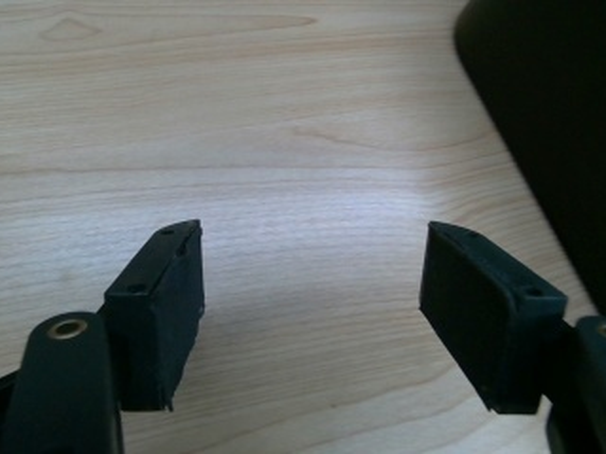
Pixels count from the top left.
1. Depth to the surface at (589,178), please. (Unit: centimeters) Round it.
Estimated at 16 cm.
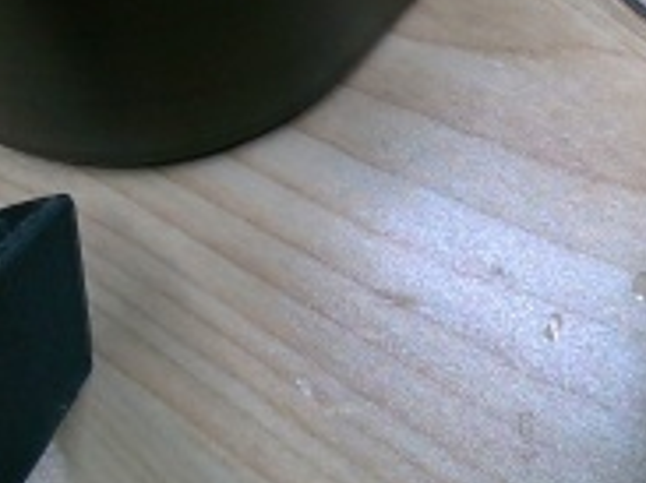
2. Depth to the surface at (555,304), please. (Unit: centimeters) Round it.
Estimated at 12 cm.
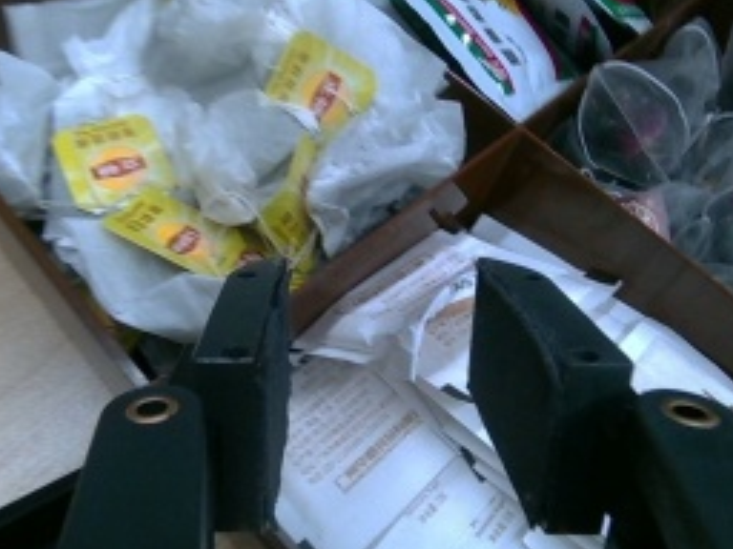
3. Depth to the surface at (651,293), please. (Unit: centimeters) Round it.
Estimated at 19 cm.
